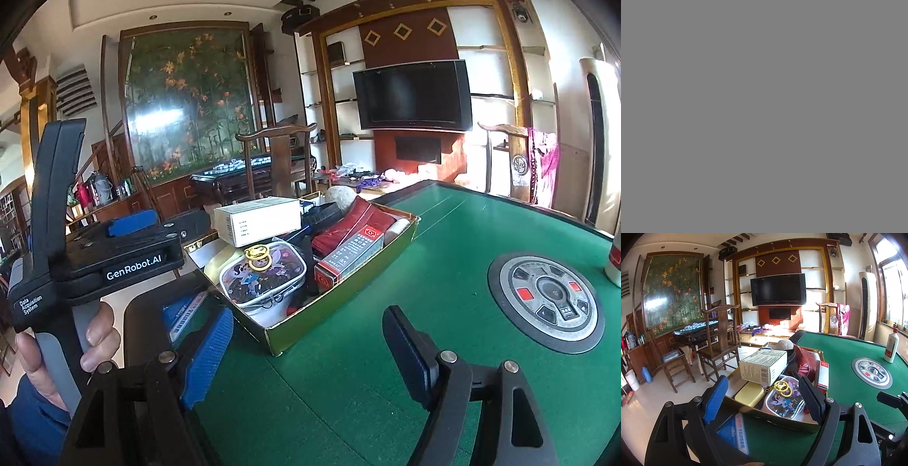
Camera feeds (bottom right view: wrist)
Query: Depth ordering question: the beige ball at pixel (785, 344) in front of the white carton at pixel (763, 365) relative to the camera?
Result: no
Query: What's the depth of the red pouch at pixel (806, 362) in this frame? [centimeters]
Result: 29.3 centimeters
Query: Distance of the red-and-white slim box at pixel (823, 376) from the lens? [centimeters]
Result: 22.1 centimeters
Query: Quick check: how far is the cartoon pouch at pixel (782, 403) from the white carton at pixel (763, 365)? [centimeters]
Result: 8.0 centimeters
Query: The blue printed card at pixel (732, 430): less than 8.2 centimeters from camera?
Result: no
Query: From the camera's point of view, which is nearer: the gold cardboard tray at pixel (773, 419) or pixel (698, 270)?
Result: the gold cardboard tray at pixel (773, 419)
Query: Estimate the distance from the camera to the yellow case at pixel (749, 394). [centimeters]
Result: 21.3 centimeters
